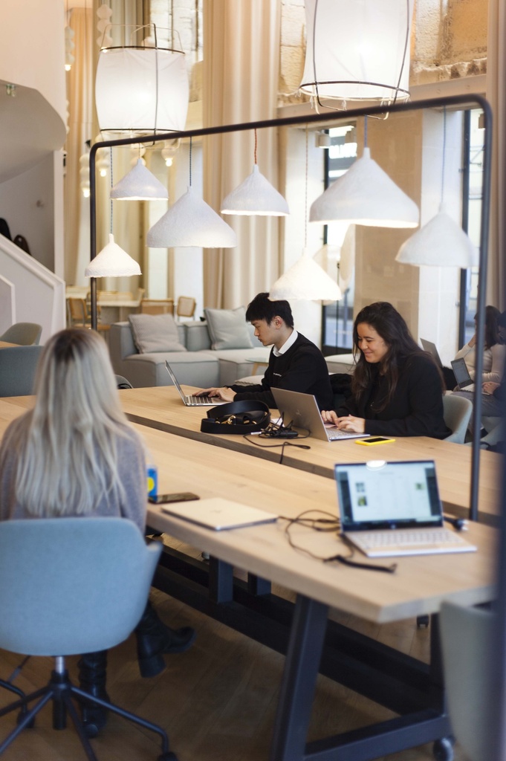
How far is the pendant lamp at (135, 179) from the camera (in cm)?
435.5
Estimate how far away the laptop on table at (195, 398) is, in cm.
448.4
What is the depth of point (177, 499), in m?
2.604
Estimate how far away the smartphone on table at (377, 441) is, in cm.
357.6
